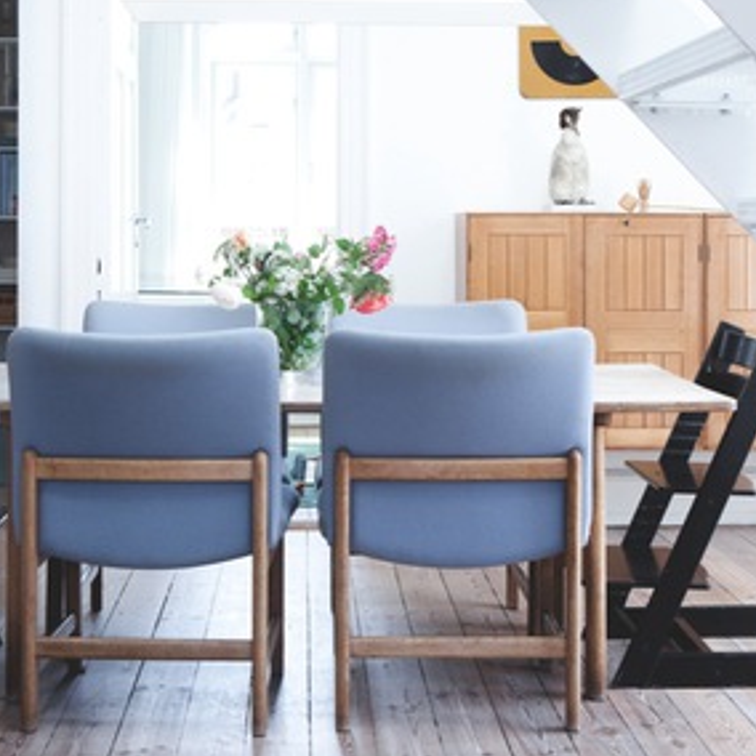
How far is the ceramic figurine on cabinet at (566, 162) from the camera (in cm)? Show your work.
Edge pixels: (569, 106), (569, 206)
Actual size: about 37.3 cm
Size in the image = 206 - 106 = 100 px
Focal length: about 1490 px
Depth = focal length * actual size / size in the image = 1490 * 37.3 / 100 = 555.8 cm
